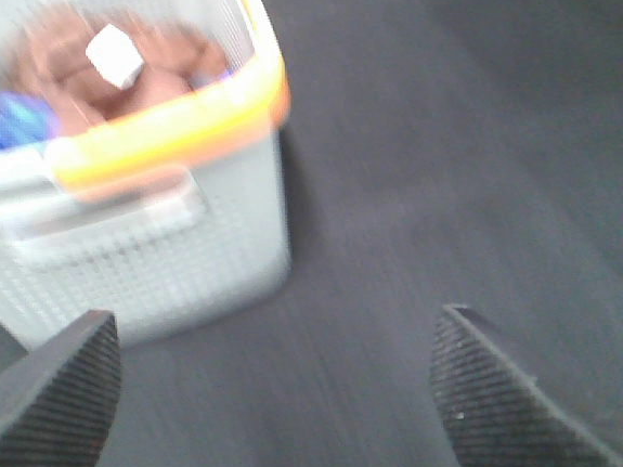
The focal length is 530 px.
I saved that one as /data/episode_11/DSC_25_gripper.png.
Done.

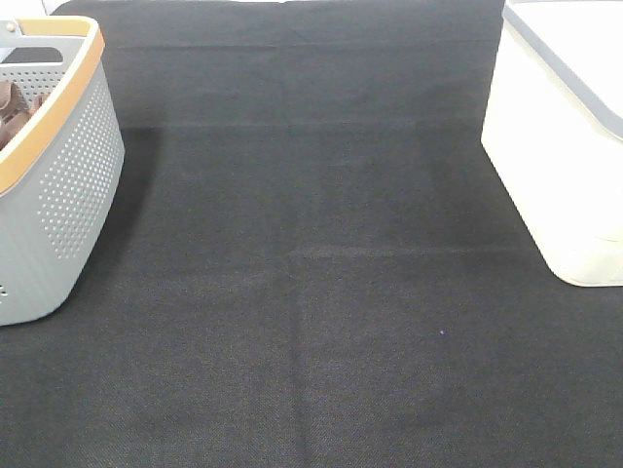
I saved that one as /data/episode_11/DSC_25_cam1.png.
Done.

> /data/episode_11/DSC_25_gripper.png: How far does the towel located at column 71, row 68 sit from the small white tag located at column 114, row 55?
47 millimetres
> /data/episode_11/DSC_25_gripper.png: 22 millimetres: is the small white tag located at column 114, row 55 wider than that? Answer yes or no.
yes
